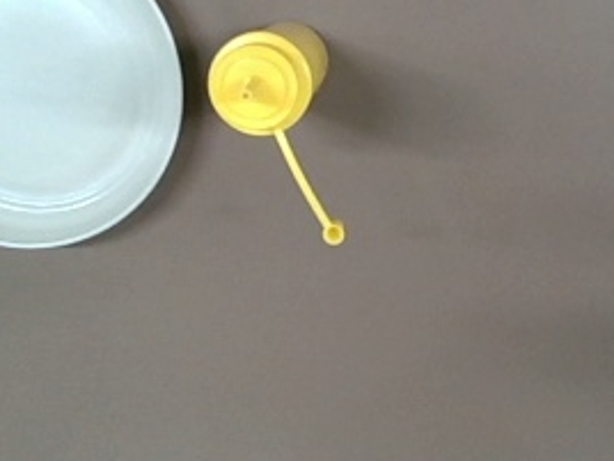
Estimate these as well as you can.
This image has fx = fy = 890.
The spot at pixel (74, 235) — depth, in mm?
Around 560 millimetres.
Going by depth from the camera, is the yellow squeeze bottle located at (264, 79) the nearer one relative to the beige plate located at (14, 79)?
yes
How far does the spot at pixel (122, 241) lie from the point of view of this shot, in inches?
Approximately 23.0 inches.
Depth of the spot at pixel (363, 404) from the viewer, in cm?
Somewhere near 60.1 centimetres.
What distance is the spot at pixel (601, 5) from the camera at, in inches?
About 20.2 inches from the camera.
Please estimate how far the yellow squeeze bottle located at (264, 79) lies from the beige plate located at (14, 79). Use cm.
The distance is about 22.8 centimetres.
